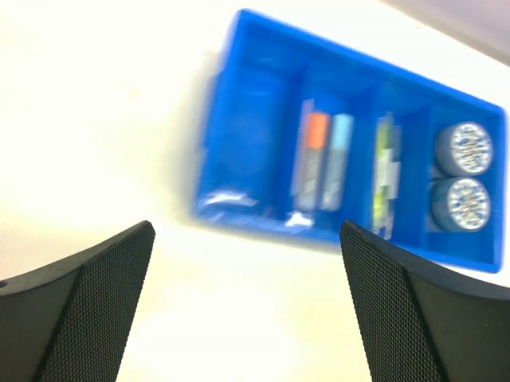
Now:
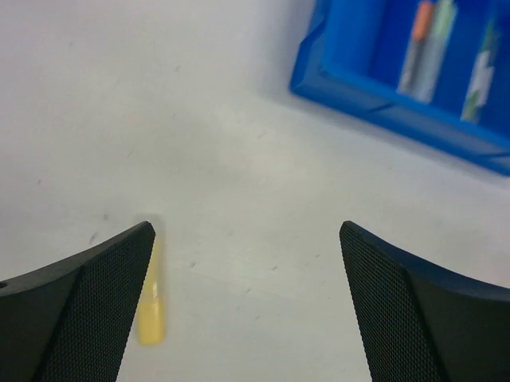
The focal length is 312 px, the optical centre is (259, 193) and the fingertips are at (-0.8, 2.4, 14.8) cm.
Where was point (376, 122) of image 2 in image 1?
[285, 232]
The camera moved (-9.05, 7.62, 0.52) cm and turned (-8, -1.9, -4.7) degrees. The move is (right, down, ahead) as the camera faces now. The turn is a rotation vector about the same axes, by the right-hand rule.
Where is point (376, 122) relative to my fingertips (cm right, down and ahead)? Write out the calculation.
Same point in image 1: (285, 232)
Lens distortion: small
Corrected for the turn = (285, 232) rotated by (8, 1.9, 4.7) degrees = (294, 191)
Shift in x = 294 - 376 = -82 px
Pixels from centre = 294 - 259 = 35 px
Depth = (focal length * move right - pixels from centre * move ahead) / shift = (312 * (-9.05) - 35 * 0.52) / (-82) = (-2823.6 - 18.2) / (-82) = -2841.8 / (-82) = 34.7 cm
Right of the camera = (x - centre x) * depth / focal length = (376 - 259) * 34.7 / 312 = 13.0 cm
Down from the camera = (y - centre y) * depth / focal length = (122 - 193) * 34.7 / 312 = -7.9 cm
From the fingertips = (right, down, depth) - fingertips = (13.0, -7.9, 34.7) - (-0.8, 2.4, 14.8) = (13.8, -10.3, 19.9) cm
Between the fingers? no
